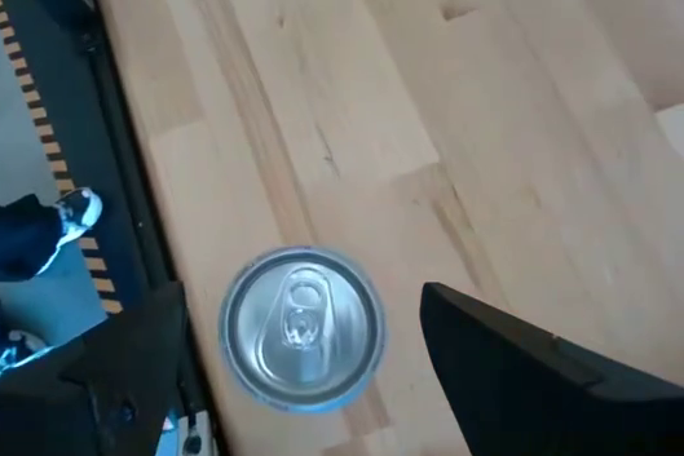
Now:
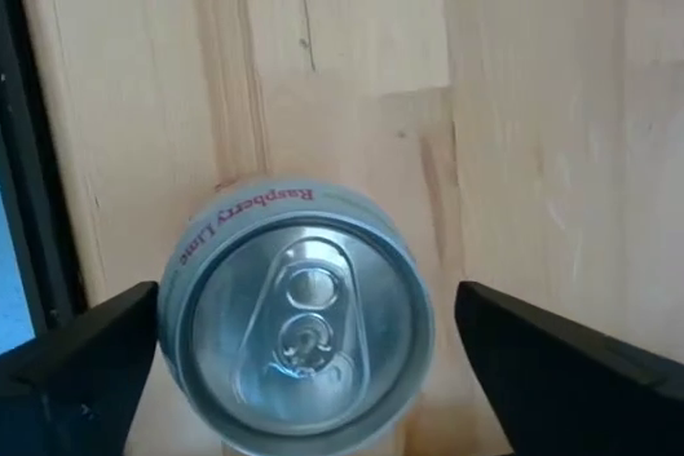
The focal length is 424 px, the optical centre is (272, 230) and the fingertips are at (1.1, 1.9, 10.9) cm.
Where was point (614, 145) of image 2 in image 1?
[595, 173]
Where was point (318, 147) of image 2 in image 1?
[354, 222]
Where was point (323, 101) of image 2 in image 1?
[350, 191]
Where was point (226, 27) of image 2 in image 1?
[274, 161]
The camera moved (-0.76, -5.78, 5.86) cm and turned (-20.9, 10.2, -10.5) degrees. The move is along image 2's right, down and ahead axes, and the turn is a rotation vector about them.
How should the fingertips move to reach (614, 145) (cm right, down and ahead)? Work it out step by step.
Match in image 1: (595, 173)
Lens distortion: small
Corrected for the turn = (595, 173) rotated by (20.9, -10.2, 10.5) degrees = (530, 73)
Shift in x = 530 - 614 = -84 px
Pixels from centre = 530 - 272 = 258 px
Depth = (focal length × move right - pixels from centre × move ahead) / shift = (424 × (-0.76) - 258 × 5.86) / (-84) = (-322.24 - 1511.88) / (-84) = -1834.12 / (-84) = 21.8 cm
Right of the camera ≈ 17.8 cm
Down from the camera ≈ -4.5 cm
Offset = (right, down, depth) - fingertips = (17.8, -4.5, 21.8) - (1.1, 1.9, 10.9) = (16.7, -6.4, 10.9) cm
Would closing now pinch that exact spot? no
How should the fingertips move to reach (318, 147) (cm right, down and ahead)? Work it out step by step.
Match in image 1: (354, 222)
Lens distortion: small
Corrected for the turn = (354, 222) rotated by (20.9, -10.2, 10.5) degrees = (295, 71)
Shift in y = 71 - 147 = -76 px
Pixels from centre = 71 - 230 = -159 px
Depth = (focal length × move down - pixels from centre × move ahead) / shift = (424 × (-5.78) - (-159) × 5.86) / (-76) = (-2450.72 - (-931.74)) / (-76) = -1518.98 / (-76) = 20.0 cm
Right of the camera = (x - centre x) × depth / focal length = (318 - 272) × 20.0 / 424 = 2.2 cm
Down from the camera = (y - centre y) × depth / focal length = (147 - 230) × 20.0 / 424 = -3.9 cm
Offset = (right, down, depth) - fingertips = (2.2, -3.9, 20.0) - (1.1, 1.9, 10.9) = (1.1, -5.8, 9.1) cm
Would closing now pinch that exact spot? no
